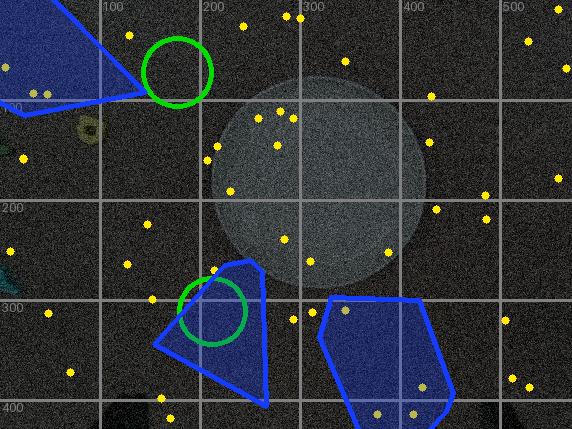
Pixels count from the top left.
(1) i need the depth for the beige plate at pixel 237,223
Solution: 552 mm
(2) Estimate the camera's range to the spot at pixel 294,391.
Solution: 595 mm
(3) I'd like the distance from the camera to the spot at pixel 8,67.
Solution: 563 mm
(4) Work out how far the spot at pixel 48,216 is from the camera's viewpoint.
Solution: 589 mm
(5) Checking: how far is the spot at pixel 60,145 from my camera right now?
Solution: 572 mm
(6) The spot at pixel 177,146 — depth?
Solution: 558 mm
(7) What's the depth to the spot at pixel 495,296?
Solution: 546 mm
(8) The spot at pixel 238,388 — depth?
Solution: 602 mm
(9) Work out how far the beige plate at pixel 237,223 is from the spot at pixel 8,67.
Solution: 261 mm
